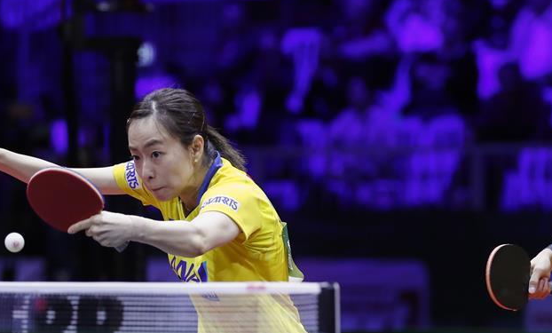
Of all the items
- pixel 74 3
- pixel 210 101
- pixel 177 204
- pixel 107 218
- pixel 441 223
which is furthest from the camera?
pixel 210 101

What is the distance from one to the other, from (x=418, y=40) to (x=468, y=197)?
3295mm

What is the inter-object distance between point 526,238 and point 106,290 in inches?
536

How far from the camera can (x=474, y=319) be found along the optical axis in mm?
20264

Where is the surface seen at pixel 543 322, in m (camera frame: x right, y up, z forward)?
(2.45, -1.43, 19.88)

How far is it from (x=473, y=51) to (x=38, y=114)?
5.13 m

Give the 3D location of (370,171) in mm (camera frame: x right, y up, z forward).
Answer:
(927, -52, 21282)

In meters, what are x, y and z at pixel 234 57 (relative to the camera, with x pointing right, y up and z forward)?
(-0.47, 1.23, 24.54)

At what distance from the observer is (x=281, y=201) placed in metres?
21.5

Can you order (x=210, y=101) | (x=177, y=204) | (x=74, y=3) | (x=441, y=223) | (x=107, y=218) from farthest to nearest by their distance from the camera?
1. (x=210, y=101)
2. (x=441, y=223)
3. (x=74, y=3)
4. (x=177, y=204)
5. (x=107, y=218)

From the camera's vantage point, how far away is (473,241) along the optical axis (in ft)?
66.0

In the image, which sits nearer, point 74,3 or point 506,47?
point 74,3

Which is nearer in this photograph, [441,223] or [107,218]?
[107,218]

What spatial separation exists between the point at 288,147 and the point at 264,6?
330 cm

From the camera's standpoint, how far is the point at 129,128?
7693mm

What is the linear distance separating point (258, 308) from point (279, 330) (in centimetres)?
12

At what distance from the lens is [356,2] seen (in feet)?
79.2

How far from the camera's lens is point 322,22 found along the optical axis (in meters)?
24.3

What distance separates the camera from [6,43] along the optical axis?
26.1 m

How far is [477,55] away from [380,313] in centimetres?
364

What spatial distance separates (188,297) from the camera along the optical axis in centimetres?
725

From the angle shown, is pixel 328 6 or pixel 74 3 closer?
pixel 74 3

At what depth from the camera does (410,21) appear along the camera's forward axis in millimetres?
23657
